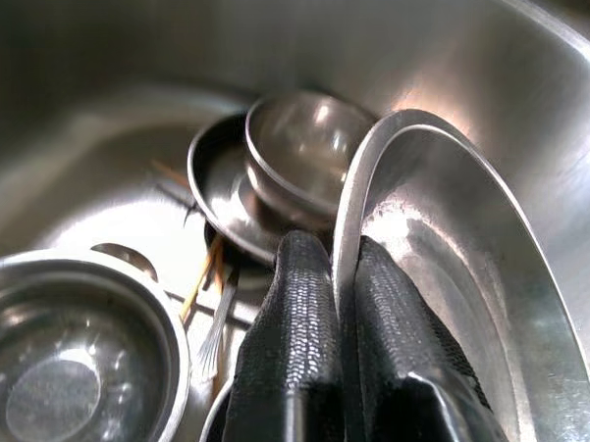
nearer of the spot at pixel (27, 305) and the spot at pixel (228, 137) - The spot at pixel (27, 305)
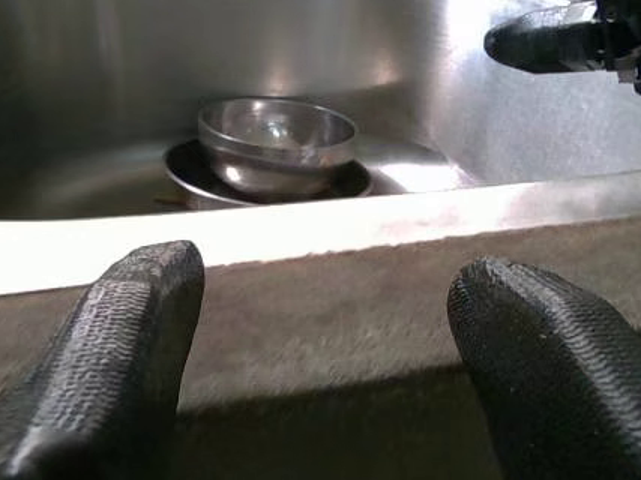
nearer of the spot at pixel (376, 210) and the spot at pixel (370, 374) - The spot at pixel (370, 374)
